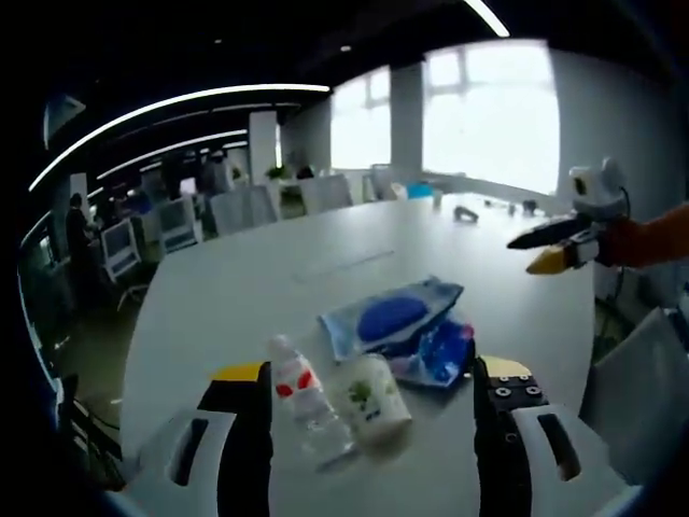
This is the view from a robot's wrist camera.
Input: How far into the scene is the white table at (x=248, y=280), counting from the camera, in cm? Answer in JSON.
Output: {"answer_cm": 51.5}
Input: Identify whichever of the red label at (x=304, y=380) and the blue patterned pouch at (x=437, y=348) lies farther from the camera. Answer in JSON.
Output: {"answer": "blue patterned pouch"}
Input: The point at (x=238, y=357) and the point at (x=239, y=326): how much farther off is the second one, in cm? Answer in JSON.
Output: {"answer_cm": 6.4}
Input: Please tell me the depth of the point at (x=390, y=425) as seen from the camera. Answer in cm. Answer in JSON.
Output: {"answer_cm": 17.0}
Input: Please determine whether the point at (x=439, y=269) is closer to the camera than the point at (x=455, y=168). Answer in JSON.
Output: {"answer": true}
